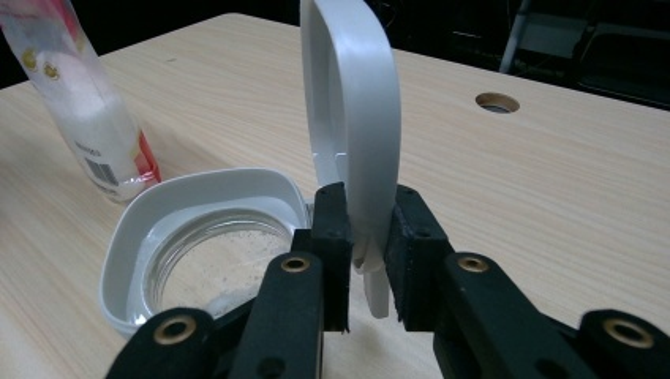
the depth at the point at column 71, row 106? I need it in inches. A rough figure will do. I'd estimate 8 in.
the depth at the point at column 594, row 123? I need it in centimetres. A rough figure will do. The depth is 37 cm.
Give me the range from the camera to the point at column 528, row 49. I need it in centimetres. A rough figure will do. 144 cm, roughly.
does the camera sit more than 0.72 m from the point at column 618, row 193 no
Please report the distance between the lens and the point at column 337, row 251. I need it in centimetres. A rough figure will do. 7 cm, roughly.
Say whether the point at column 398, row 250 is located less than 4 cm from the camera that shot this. no
